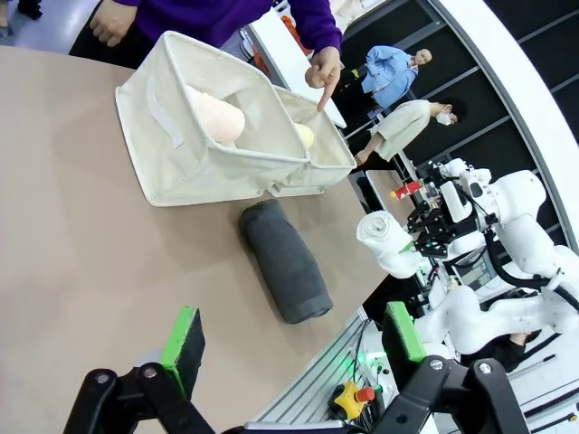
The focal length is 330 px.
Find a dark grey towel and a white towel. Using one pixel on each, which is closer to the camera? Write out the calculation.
Dark grey towel: pixel (286, 261), depth ~ 50.8 cm
White towel: pixel (378, 232), depth ~ 62.0 cm
Comparison: 50.8 < 62.0
Answer: dark grey towel
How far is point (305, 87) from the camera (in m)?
1.344
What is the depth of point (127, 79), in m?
0.476
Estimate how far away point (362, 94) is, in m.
2.729
